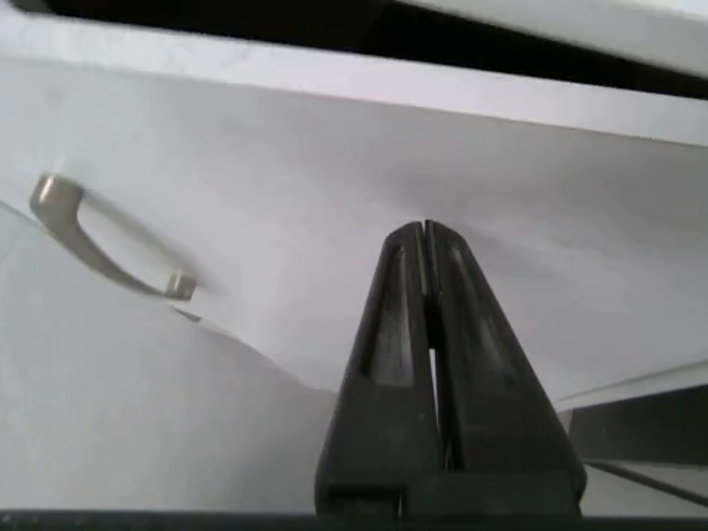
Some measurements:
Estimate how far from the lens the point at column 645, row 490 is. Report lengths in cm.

86.9 cm

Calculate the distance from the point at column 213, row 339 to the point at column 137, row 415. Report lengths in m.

0.200 m

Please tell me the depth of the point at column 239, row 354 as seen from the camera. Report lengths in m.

1.008 m

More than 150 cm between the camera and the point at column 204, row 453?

no

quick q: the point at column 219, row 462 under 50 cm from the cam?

no

